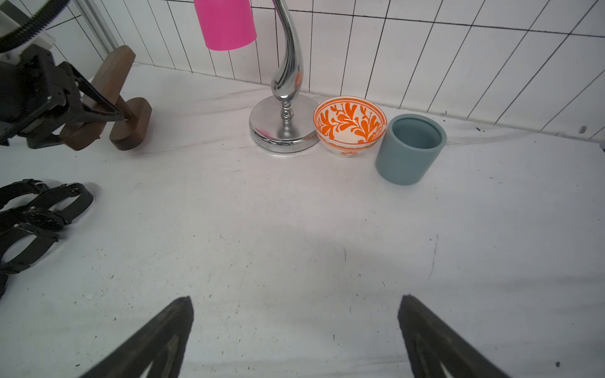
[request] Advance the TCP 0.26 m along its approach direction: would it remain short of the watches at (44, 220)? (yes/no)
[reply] No
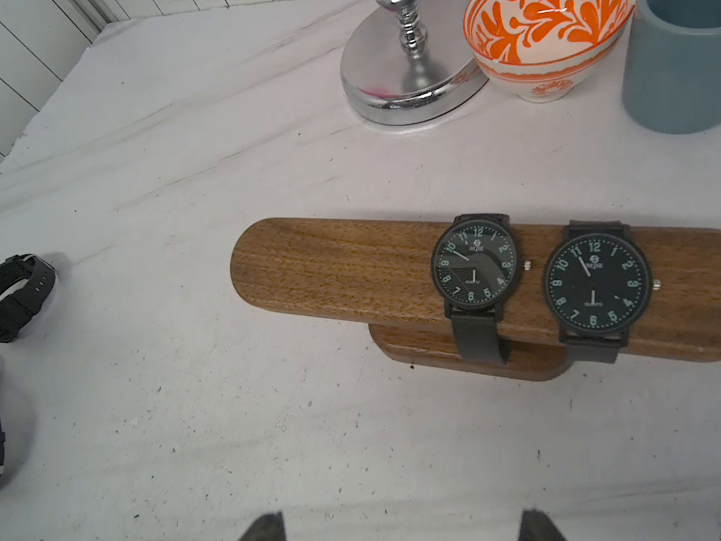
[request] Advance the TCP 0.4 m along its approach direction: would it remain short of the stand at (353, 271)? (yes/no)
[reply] No
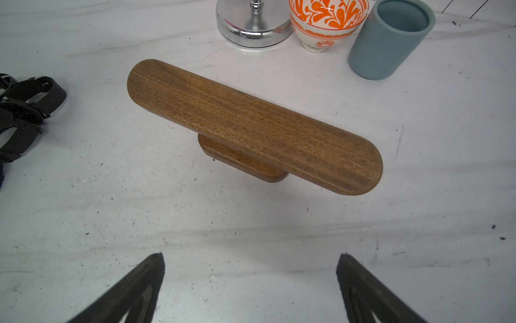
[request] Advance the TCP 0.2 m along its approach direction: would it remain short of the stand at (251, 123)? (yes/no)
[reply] No
